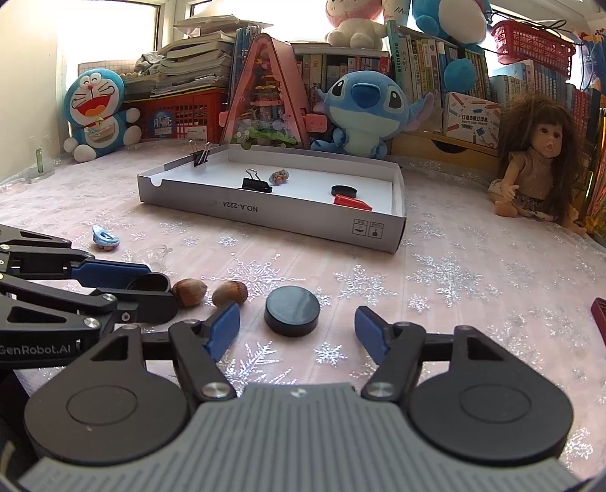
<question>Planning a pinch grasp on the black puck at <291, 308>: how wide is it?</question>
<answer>It measures about 0.032 metres.</answer>
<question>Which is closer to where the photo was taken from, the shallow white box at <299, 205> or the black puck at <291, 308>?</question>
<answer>The black puck, I think.</answer>
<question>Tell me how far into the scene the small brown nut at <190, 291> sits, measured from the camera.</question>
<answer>The camera is 0.162 metres from the small brown nut at <190, 291>.</answer>
